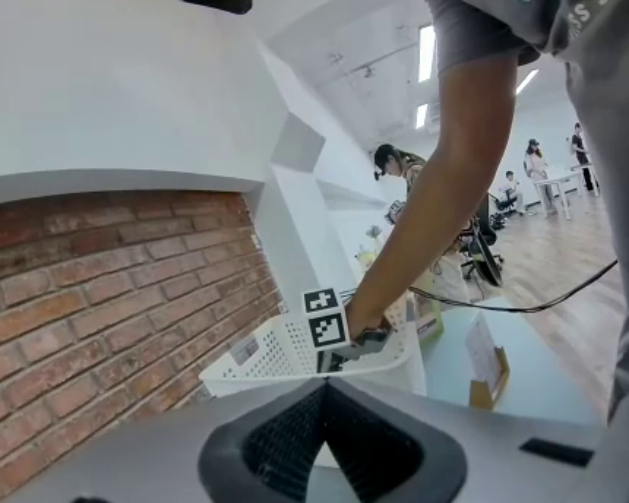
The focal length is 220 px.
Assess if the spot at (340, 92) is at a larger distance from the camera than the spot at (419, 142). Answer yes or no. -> no
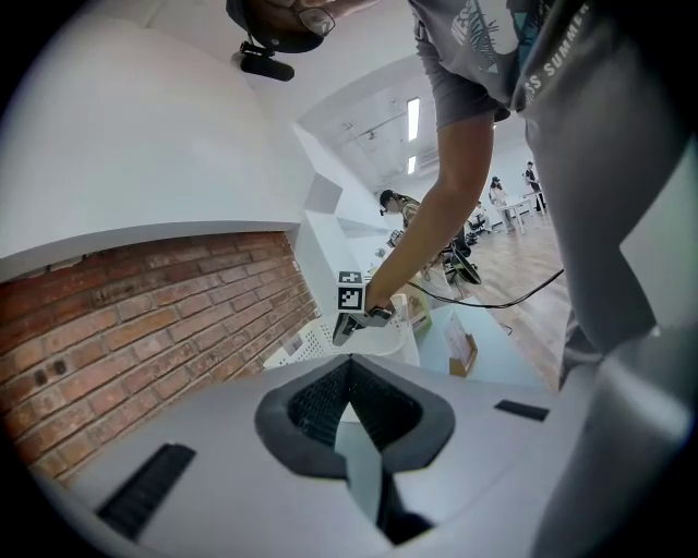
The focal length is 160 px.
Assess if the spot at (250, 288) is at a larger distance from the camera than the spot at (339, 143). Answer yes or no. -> no
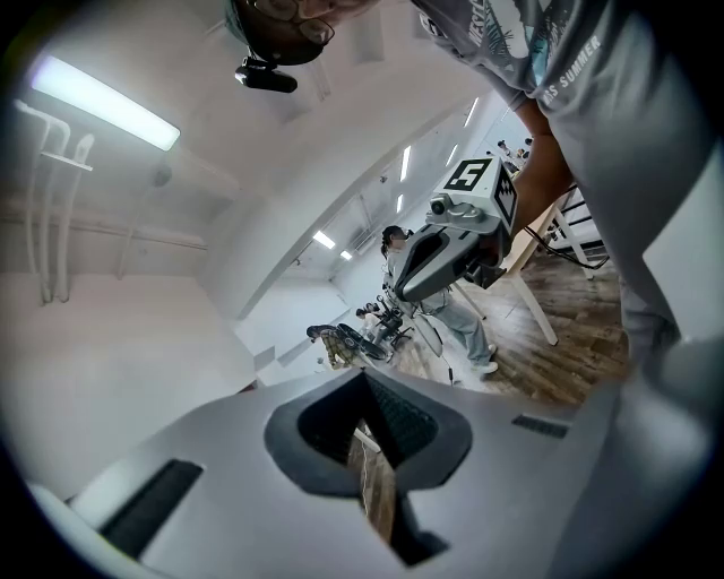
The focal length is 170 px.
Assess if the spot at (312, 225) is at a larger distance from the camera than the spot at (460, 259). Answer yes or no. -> yes
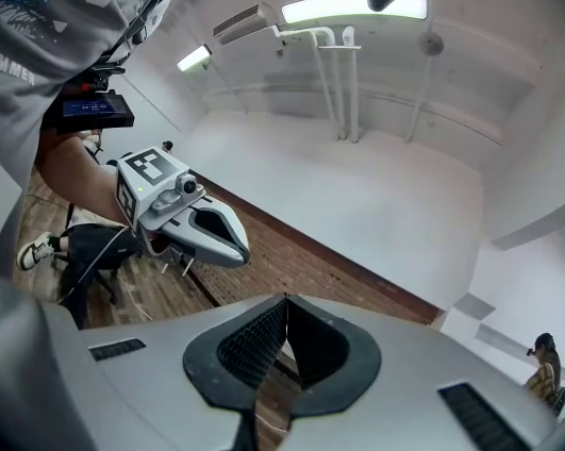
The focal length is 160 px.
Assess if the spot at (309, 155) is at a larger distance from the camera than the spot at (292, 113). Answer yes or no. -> no
